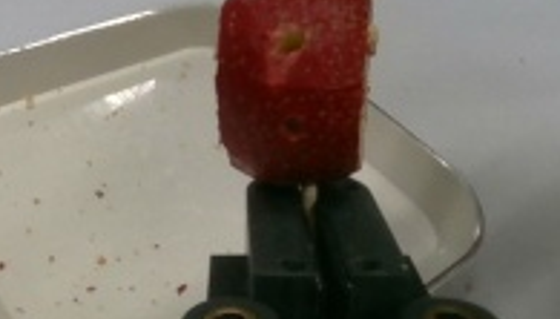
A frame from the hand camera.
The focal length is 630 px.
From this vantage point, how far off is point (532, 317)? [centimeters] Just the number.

20.2

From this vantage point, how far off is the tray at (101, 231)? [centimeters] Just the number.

18.5

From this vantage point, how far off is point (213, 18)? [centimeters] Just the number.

26.2

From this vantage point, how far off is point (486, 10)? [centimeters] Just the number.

35.3

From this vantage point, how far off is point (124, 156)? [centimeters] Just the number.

21.0

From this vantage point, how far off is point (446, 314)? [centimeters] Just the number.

7.2

